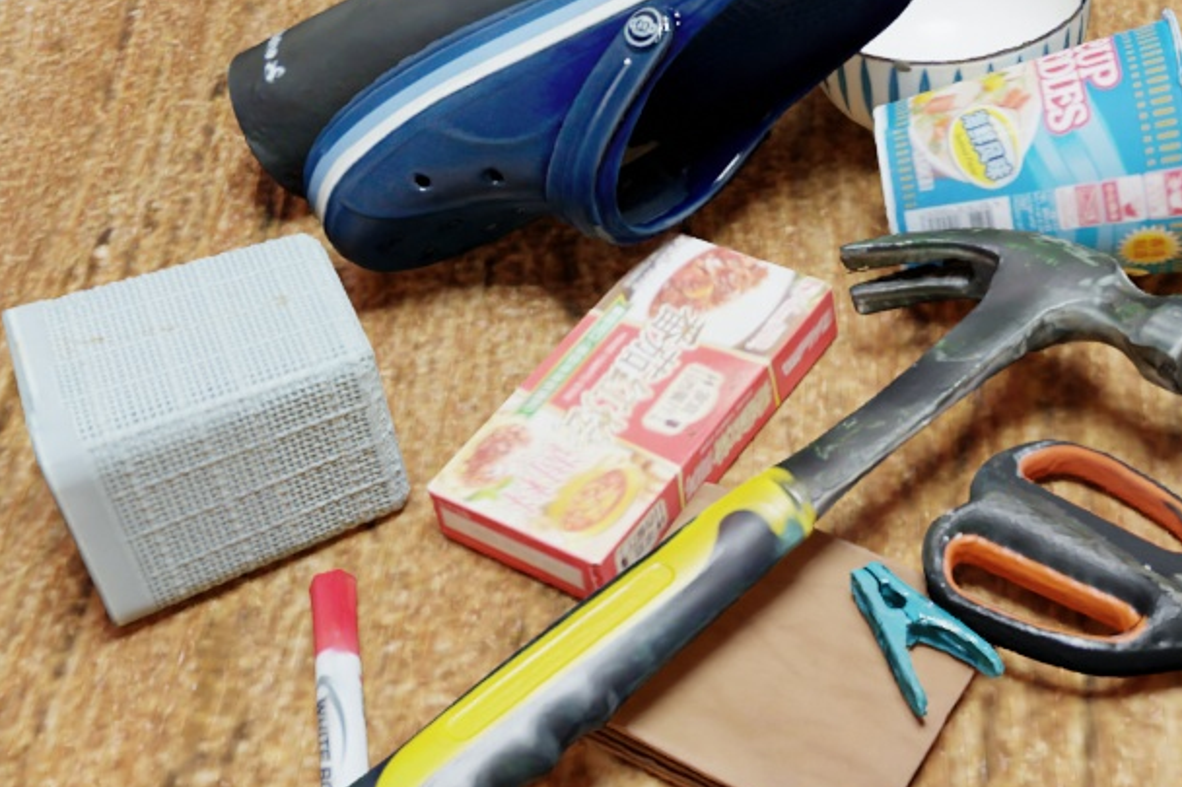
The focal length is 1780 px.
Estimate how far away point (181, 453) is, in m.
0.574
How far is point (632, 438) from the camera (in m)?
0.624
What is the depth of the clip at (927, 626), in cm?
54.1
